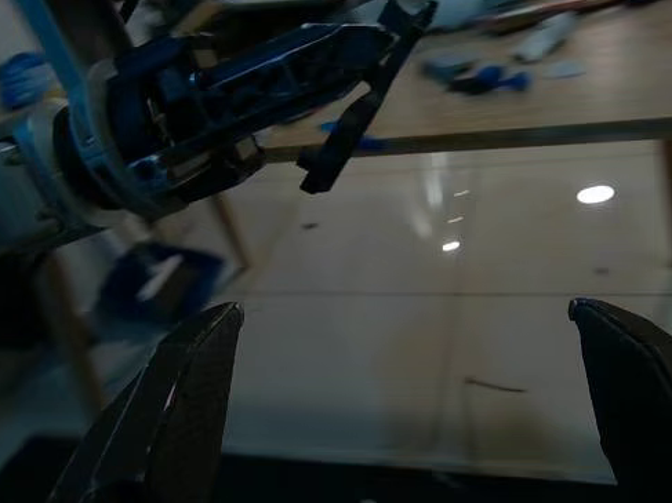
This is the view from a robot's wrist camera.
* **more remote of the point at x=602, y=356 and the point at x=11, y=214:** the point at x=11, y=214
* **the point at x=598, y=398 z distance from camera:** 9.6 cm
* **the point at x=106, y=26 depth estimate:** 24.5 cm
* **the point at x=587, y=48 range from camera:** 45.0 cm
